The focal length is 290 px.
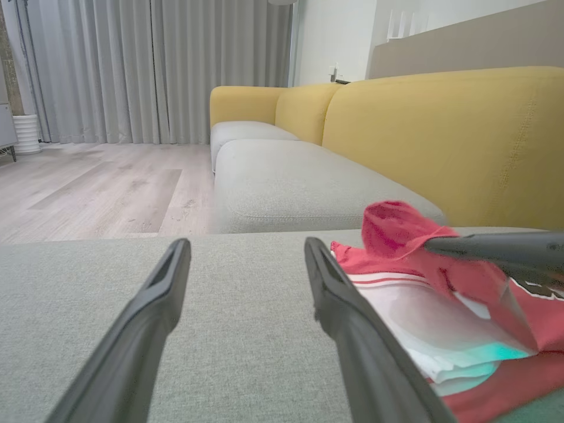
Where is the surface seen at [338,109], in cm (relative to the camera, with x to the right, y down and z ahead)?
(28.1, -51.4, 150.9)

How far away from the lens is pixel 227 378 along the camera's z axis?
0.196 m

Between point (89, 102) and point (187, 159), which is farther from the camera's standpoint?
point (89, 102)

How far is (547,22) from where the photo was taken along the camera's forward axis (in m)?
0.881

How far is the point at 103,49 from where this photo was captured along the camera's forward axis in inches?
117.52

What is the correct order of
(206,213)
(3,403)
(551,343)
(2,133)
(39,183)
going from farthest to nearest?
(2,133), (39,183), (206,213), (551,343), (3,403)

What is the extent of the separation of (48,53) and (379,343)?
4.203 meters

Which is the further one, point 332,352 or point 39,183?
point 39,183

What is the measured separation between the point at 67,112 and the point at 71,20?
3.196 ft

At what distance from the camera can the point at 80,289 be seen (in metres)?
0.268

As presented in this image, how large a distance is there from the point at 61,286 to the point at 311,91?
6.208 ft

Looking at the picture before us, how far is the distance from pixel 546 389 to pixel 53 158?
3.231 meters

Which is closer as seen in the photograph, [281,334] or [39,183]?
[281,334]

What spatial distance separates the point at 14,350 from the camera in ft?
0.635

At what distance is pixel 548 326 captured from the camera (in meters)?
0.244

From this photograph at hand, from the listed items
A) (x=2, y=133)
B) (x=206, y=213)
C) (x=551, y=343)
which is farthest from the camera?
(x=2, y=133)

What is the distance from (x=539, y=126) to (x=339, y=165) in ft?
1.652

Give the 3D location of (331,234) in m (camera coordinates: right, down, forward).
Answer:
(0.079, 0.037, 0.475)

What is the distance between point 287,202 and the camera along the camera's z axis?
0.663 meters

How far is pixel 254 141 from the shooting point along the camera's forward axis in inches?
54.95

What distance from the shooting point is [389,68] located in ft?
5.340

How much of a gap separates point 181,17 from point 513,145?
137.55 inches

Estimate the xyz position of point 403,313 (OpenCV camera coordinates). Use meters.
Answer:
(0.097, 0.083, 0.240)
